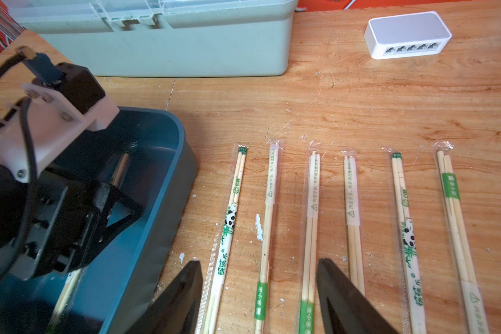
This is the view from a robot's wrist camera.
Relative move from jaws to the white network switch at (407, 35) (millimetres)?
Answer:
right: 226 mm, up: 123 mm, forward: 278 mm
